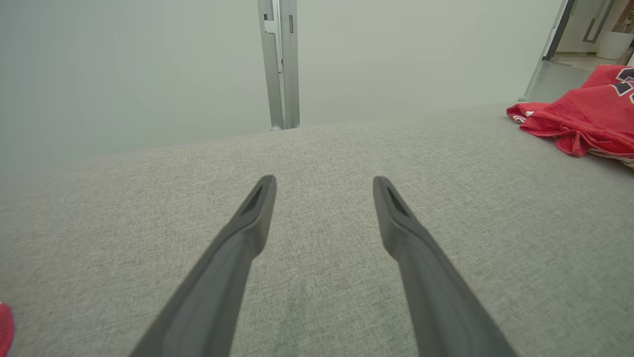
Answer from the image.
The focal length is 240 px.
The photo places the point at (86, 144) at a depth of 53.7 centimetres.
Comparing the point at (220, 161) with the point at (527, 228), the object at greater depth is the point at (220, 161).
The 3D distance between the point at (527, 228) and the point at (220, 161) comes to 28.5 centimetres.
The point at (410, 31) is at a depth of 64.6 centimetres.
The point at (134, 281) lies at roughly 14.3 centimetres from the camera.
The point at (265, 302) sits 13.4 centimetres from the camera.
